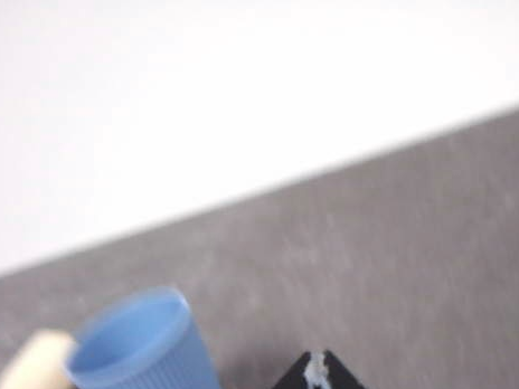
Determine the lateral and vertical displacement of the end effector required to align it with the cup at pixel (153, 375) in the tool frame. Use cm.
left by 9.3 cm; down by 9.0 cm
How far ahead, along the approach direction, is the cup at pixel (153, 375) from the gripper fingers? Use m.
0.132 m
